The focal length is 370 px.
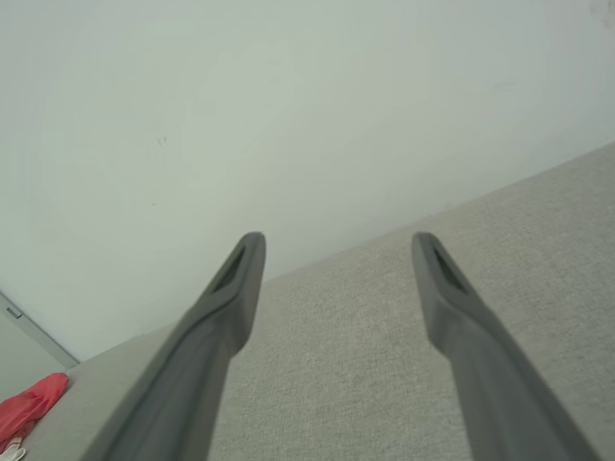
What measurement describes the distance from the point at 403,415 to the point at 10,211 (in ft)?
3.04

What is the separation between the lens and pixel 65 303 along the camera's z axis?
0.93 meters

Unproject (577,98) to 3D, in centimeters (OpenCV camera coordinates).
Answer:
(41.3, -20.2, 51.6)

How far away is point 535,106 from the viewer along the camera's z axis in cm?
53.2

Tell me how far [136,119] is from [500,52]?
24.05 inches

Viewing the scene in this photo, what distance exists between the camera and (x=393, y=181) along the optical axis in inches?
24.81

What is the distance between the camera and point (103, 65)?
623 mm

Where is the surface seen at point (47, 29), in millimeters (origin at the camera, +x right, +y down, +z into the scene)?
(-433, -335, 609)

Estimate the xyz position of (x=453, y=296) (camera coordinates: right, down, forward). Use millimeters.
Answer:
(33, 15, 79)

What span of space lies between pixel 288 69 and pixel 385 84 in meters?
0.16

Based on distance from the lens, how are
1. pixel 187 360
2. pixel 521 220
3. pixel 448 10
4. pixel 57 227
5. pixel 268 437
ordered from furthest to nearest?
pixel 57 227 > pixel 448 10 > pixel 521 220 > pixel 268 437 > pixel 187 360

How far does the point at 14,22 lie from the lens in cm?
61.1

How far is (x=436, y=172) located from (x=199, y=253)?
0.50 m

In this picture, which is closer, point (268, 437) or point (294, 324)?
point (268, 437)

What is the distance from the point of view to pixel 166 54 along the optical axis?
1.957 feet

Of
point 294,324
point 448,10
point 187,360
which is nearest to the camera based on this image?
point 187,360

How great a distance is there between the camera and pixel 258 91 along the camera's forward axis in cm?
59.7

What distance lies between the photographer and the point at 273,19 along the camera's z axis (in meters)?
0.54

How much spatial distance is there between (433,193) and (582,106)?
0.26 m

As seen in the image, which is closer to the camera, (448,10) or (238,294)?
(238,294)

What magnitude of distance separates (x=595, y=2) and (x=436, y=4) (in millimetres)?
220

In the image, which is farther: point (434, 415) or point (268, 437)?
point (268, 437)

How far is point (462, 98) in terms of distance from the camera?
1.792ft
